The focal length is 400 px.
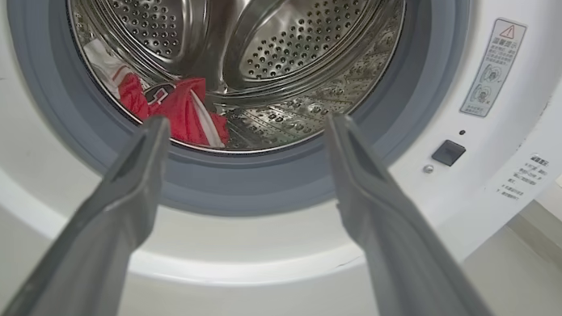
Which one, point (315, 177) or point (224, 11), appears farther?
point (224, 11)

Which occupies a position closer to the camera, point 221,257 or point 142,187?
point 142,187

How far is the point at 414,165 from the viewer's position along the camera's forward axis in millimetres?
380

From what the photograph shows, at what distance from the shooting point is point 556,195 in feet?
5.790

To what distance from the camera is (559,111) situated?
0.330 meters

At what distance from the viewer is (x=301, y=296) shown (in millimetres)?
458

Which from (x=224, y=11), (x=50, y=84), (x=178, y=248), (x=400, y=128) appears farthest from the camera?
(x=224, y=11)

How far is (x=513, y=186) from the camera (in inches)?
15.02

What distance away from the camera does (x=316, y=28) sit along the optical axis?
2.247 feet

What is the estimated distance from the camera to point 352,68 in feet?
2.234

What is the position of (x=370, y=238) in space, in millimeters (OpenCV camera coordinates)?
(17, 15, 79)

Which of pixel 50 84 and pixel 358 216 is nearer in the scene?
pixel 358 216

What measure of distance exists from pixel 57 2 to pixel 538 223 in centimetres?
200.3

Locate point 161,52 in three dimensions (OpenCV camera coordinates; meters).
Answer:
(-0.214, -0.186, 0.684)

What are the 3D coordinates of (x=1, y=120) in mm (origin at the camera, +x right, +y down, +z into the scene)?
(-235, -31, 317)

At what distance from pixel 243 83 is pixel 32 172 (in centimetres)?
44.1

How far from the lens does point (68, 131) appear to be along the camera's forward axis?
1.075 ft

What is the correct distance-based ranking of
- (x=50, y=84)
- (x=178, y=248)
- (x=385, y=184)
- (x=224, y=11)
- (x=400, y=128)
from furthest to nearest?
(x=224, y=11) → (x=178, y=248) → (x=400, y=128) → (x=50, y=84) → (x=385, y=184)

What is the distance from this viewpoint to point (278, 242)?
0.433 meters

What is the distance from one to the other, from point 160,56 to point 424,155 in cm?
49.7

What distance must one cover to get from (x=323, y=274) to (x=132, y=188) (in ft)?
1.234

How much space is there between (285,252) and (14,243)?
26.9cm
